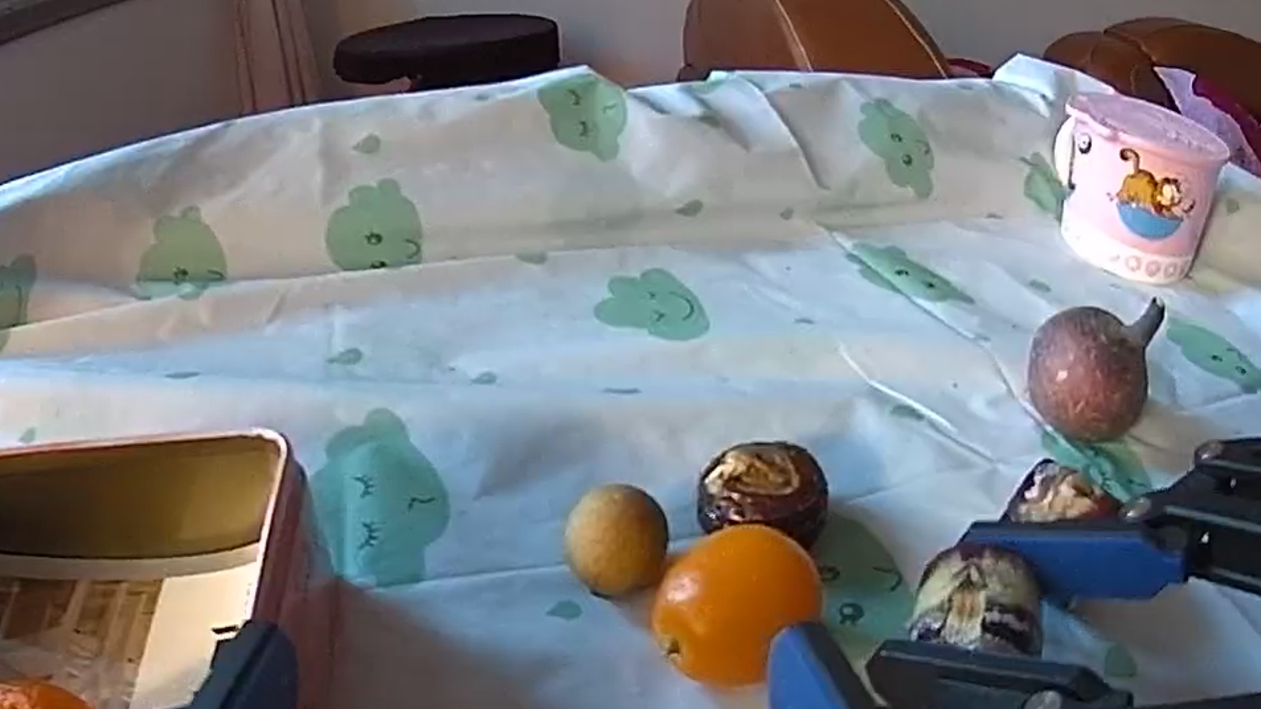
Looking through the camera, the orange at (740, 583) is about 16.7 cm away.
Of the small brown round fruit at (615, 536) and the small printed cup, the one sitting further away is the small printed cup.
